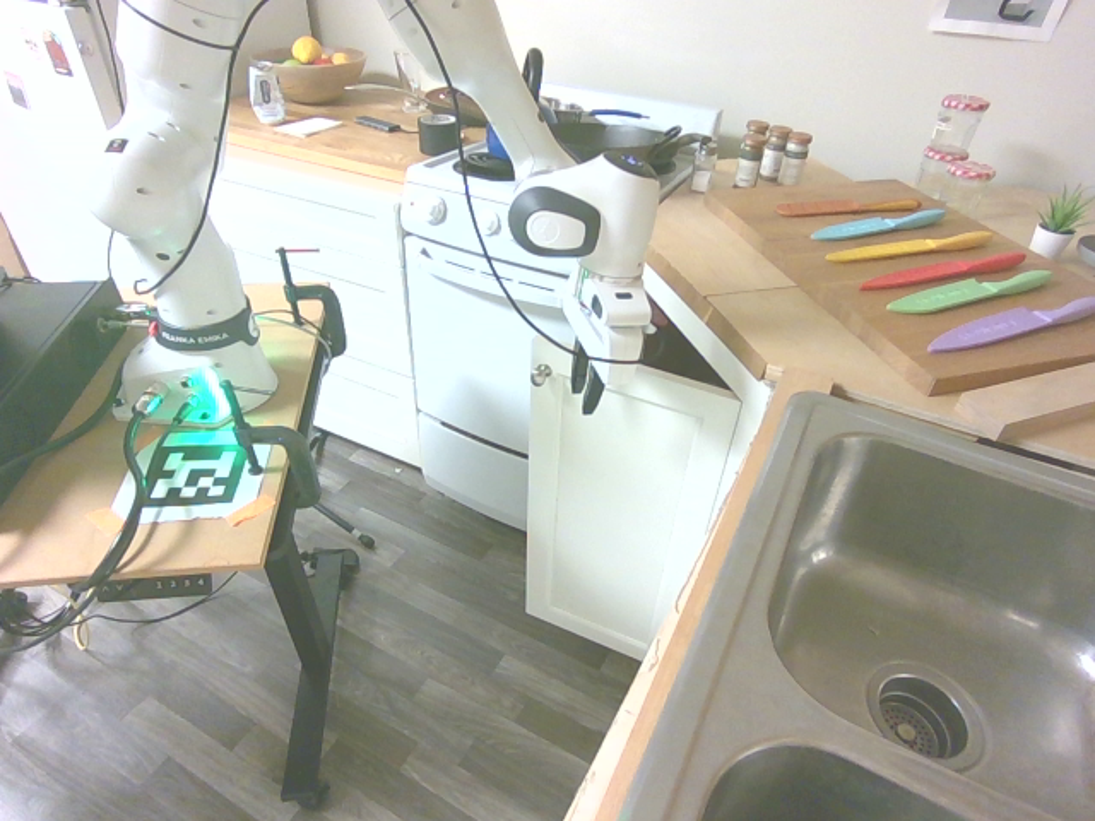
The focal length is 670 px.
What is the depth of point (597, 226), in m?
0.78
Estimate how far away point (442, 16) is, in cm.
65.9
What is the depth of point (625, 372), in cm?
84.3
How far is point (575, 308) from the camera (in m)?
0.94
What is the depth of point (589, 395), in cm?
93.7
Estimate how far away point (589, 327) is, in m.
0.90
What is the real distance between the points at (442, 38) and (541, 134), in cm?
20.1
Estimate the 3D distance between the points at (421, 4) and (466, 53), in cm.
6.0
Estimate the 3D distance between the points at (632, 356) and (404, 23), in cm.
43.5
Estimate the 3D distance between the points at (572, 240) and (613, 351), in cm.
14.1
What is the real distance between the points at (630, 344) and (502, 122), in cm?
31.6
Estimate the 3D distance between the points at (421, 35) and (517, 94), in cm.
16.3
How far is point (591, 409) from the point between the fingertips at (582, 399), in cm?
3.1
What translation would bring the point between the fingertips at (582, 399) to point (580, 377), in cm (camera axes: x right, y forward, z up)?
-0.2, 0.2, 3.3
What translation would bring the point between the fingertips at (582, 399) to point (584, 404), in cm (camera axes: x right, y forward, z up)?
0.1, -3.6, -0.8
